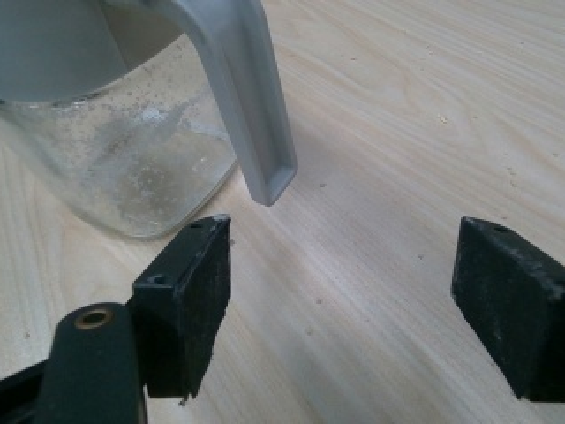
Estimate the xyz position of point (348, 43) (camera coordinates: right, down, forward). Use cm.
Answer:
(4.2, -10.5, 23.7)

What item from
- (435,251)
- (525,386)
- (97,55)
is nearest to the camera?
(525,386)

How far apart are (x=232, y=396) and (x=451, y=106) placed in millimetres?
167

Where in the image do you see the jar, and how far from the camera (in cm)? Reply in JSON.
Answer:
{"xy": [124, 151], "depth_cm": 12.6}

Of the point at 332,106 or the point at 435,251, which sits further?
the point at 332,106

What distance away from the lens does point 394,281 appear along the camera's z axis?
0.136m

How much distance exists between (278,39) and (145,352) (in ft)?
0.741

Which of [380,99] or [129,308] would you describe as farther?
[380,99]

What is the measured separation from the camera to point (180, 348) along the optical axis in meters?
0.069

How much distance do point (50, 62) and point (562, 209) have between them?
18.0 cm

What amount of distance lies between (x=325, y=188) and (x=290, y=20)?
0.156 m

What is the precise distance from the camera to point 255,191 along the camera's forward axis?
130mm

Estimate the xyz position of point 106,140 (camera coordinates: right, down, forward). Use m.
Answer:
(-0.054, -0.022, 0.121)

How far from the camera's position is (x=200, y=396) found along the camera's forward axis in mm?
120

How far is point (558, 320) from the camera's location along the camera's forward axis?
0.201ft

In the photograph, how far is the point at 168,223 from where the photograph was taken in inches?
6.15

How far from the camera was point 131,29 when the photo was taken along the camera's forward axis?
0.105 meters

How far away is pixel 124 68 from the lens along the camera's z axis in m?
0.109
